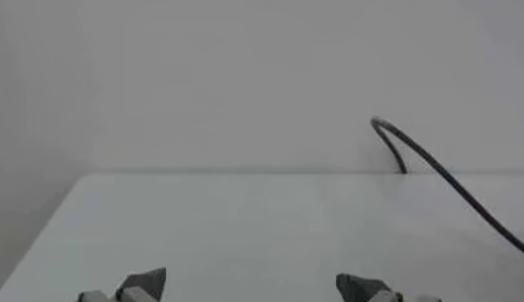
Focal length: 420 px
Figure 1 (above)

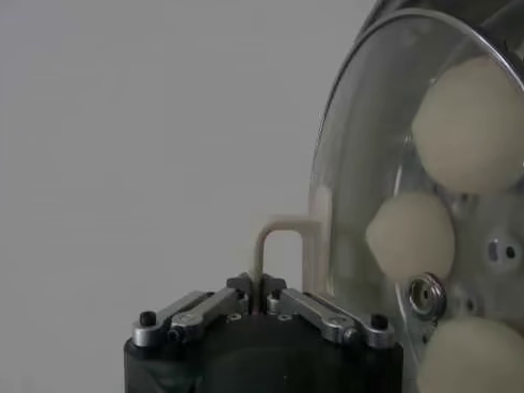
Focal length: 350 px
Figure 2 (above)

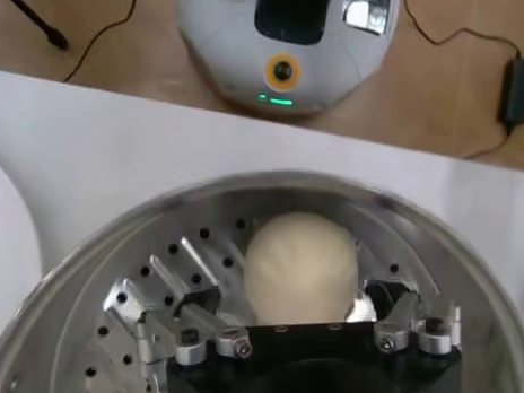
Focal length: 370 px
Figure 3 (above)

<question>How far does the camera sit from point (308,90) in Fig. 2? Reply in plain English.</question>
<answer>From where the picture was taken, point (308,90) in Fig. 2 is about 587 millimetres away.</answer>
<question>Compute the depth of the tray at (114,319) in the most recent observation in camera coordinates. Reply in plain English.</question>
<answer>Looking through the camera, the tray at (114,319) in the most recent observation is about 245 millimetres away.</answer>
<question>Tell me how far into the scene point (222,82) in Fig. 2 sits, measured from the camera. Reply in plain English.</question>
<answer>In camera coordinates, point (222,82) in Fig. 2 has a depth of 564 millimetres.</answer>
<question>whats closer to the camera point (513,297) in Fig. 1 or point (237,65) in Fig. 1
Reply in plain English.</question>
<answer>Between point (513,297) in Fig. 1 and point (237,65) in Fig. 1, the one that comes first in depth is point (513,297) in Fig. 1.</answer>
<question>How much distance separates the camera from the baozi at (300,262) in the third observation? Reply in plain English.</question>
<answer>The distance between the lens and the baozi at (300,262) in the third observation is 209 millimetres.</answer>
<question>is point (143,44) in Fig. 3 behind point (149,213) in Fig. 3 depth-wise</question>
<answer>Yes.</answer>
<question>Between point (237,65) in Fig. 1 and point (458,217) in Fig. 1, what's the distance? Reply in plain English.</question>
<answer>Point (237,65) in Fig. 1 and point (458,217) in Fig. 1 are 326 millimetres apart.</answer>
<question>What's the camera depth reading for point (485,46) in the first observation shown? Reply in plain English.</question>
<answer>Looking through the camera, point (485,46) in the first observation shown is about 555 millimetres away.</answer>
